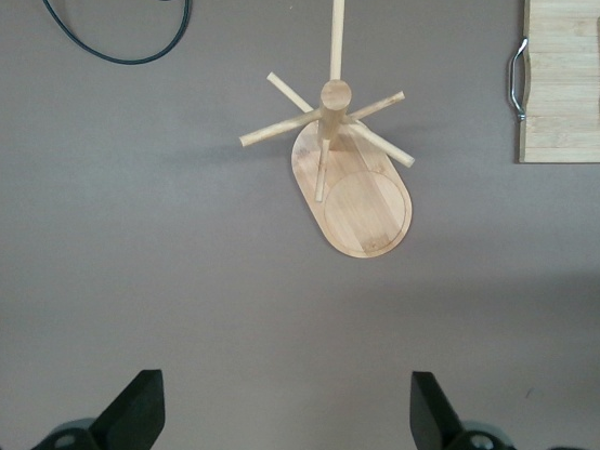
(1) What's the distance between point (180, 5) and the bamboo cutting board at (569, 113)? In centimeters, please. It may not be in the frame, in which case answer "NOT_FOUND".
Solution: 58.1 centimeters.
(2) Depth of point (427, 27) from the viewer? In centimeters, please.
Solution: 60.7 centimeters.
